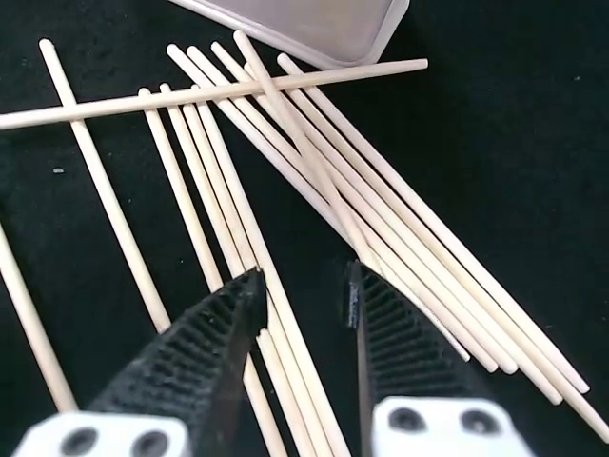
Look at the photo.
<question>Any idea how far the surface at (x=132, y=49) is from the surface at (x=108, y=293)? Reply in plain English.</question>
<answer>~12 centimeters</answer>
<question>Could you check which is nearer to the camera, the surface at (x=264, y=219) or the surface at (x=153, y=443)? Reply in plain English.</question>
<answer>The surface at (x=153, y=443) is the nearer one.</answer>
<question>Please tell me the depth of the surface at (x=31, y=274) as seen from the camera. Reply in plain English.</question>
<answer>About 17 centimeters from the camera.</answer>
<question>how far away is the surface at (x=358, y=149) from the surface at (x=31, y=274)
Reply in plain English.</question>
<answer>Roughly 15 centimeters in a straight line.</answer>
<question>In three-dimensional space, how far apart are the surface at (x=153, y=443) and the surface at (x=330, y=396)? Reply in plain English.</question>
<answer>~10 centimeters</answer>
